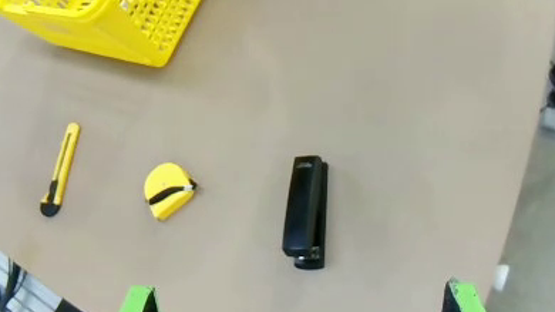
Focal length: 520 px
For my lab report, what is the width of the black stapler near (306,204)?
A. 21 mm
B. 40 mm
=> B.
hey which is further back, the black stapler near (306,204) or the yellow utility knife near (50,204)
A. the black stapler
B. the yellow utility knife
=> B.
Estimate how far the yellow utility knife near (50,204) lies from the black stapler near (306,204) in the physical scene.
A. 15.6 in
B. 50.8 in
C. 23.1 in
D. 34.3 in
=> A.
